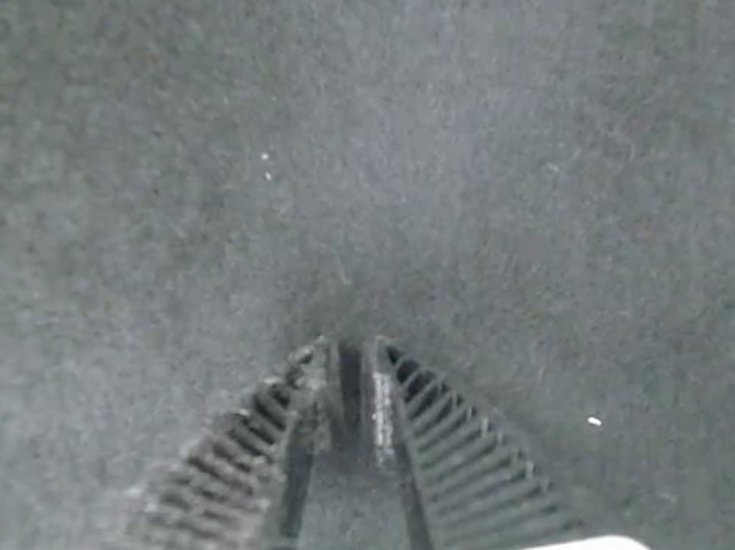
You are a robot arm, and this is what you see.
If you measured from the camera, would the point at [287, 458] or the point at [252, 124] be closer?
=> the point at [287, 458]
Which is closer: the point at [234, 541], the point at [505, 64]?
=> the point at [234, 541]
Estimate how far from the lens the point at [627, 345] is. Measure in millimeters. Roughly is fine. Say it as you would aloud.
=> one hundred thirty-three millimetres
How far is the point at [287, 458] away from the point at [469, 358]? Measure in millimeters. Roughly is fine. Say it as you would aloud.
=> forty-eight millimetres
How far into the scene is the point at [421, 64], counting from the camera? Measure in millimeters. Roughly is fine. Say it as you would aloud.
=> one hundred twenty-three millimetres
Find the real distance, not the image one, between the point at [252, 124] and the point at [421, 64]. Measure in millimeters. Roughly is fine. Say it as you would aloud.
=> thirty-three millimetres
